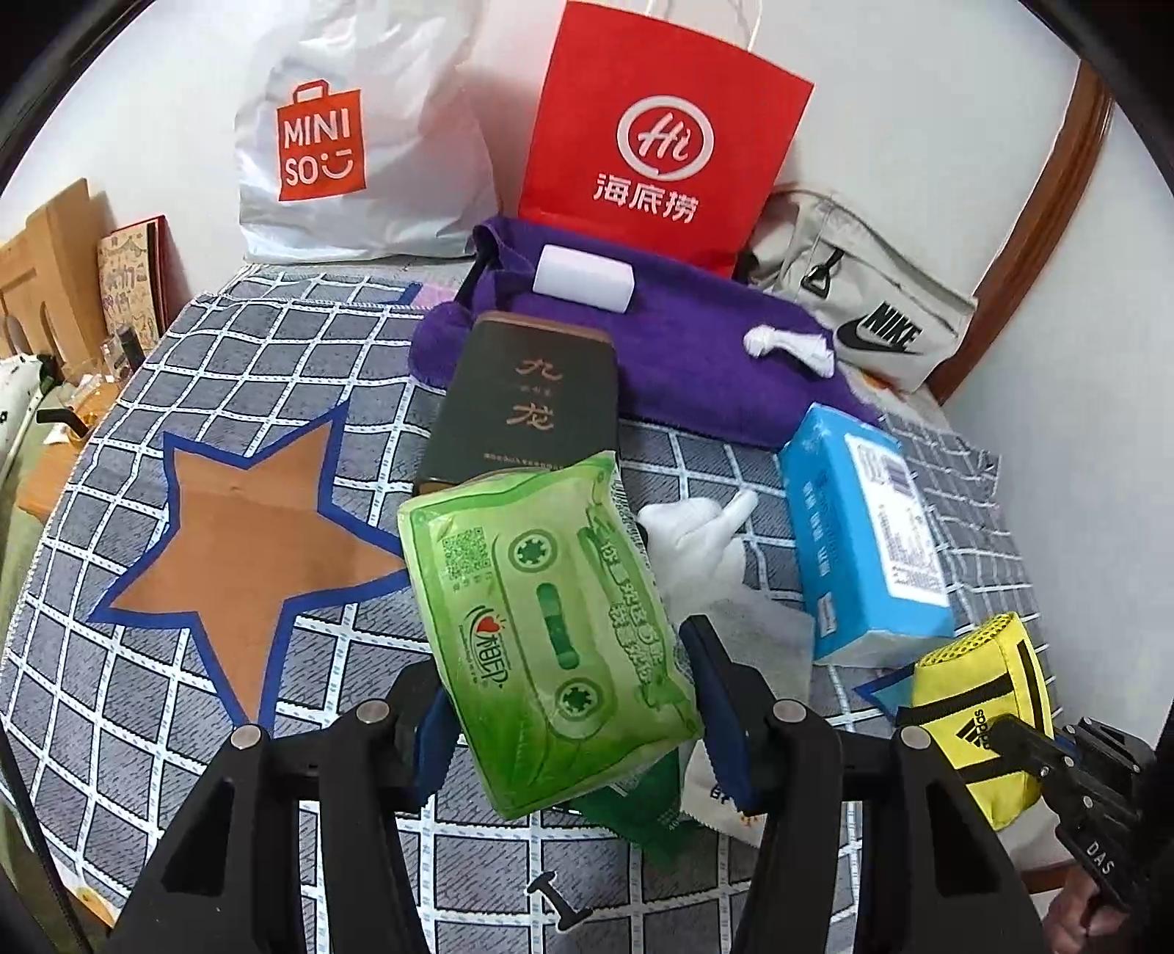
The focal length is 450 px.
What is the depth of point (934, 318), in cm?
39.2
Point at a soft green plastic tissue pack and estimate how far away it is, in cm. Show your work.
Location: (560, 657)
Opposite edges: (438, 668), (655, 591)
Size in pixels = sqrt((655 - 438)**2 + (668 - 591)**2) = 230 px
Real size ~ 4.8 cm
Distance = focal length * real size / size in pixels = 450 * 4.8 / 230 = 9.4 cm
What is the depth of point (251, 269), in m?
0.298
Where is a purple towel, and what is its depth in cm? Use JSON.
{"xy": [666, 323], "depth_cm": 36.5}
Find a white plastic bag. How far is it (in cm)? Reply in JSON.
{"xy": [405, 164], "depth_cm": 24.3}
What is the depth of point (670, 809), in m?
0.145
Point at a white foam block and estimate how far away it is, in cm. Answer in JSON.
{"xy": [569, 273], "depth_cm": 32.6}
